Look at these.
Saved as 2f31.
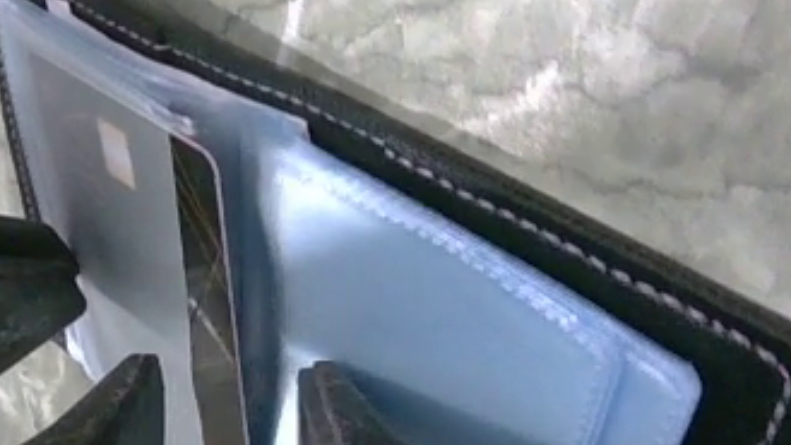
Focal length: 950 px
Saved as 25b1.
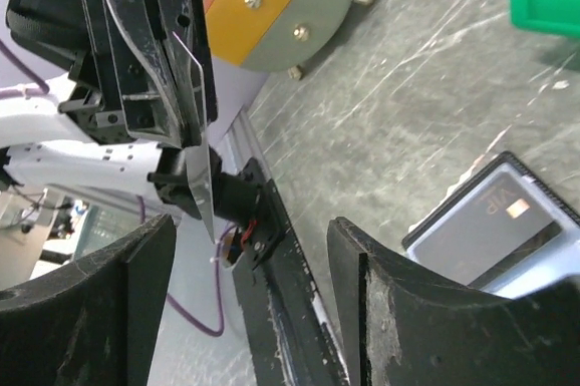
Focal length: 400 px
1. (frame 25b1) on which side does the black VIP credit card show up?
right
